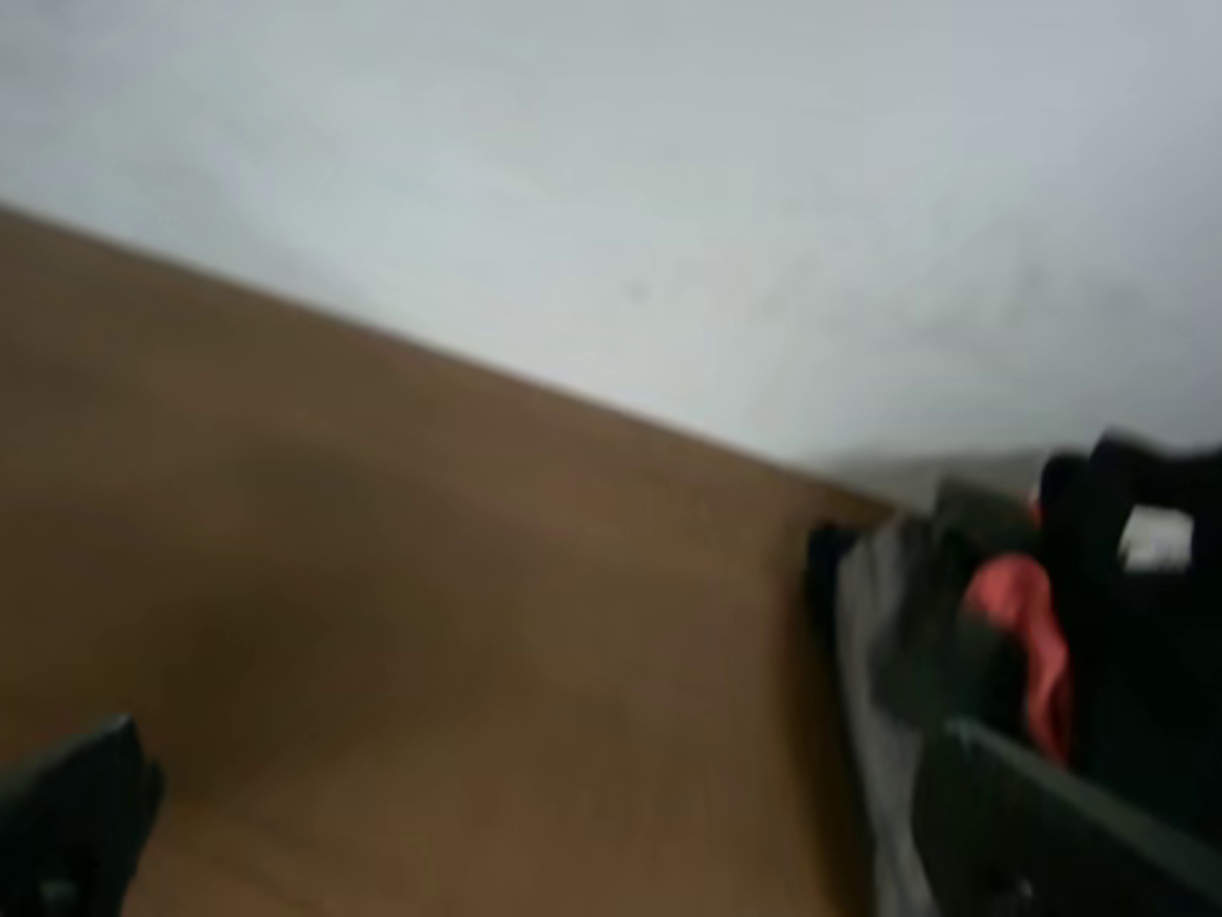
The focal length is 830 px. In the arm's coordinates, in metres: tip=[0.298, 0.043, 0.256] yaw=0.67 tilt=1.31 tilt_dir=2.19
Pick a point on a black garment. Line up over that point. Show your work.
Black garment: pixel (1210, 640)
Spot straight below the gripper: below the image
Offset right in the image ≈ 0.290 m
Offset up in the image ≈ 0.150 m
Image right, in the arm's axes = (cos(yaw), sin(yaw)) = (cos(0.67), sin(0.67)) = (0.784, 0.621)
Image up, in the arm's axes = (-sin(yaw), cos(yaw)) = (-0.621, 0.784)
Move = offset right * image right + offset up * image up = 0.290 * (0.784, 0.621) + 0.150 * (-0.621, 0.784) = (0.134, 0.298) m
Target = tip + move = (0.298, 0.043) + (0.134, 0.298) = (0.432, 0.341) m
Distance to move = sqrt(0.134^2 + 0.298^2) = 0.327 m
Lined up before the move (within 0.02 m)? 0.327 >= 0.02, so no
